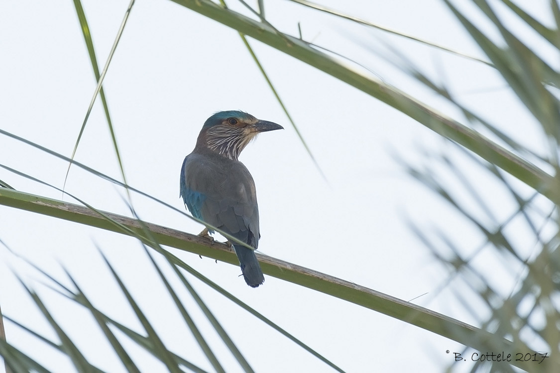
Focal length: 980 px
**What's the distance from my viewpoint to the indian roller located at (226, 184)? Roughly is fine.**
I'd say 122 cm.

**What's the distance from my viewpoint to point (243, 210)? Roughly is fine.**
I'd say 117 cm.

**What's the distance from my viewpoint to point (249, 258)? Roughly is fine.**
I'd say 102 cm.

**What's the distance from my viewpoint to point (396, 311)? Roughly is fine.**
I'd say 71 cm.

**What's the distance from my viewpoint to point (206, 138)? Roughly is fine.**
I'd say 152 cm.

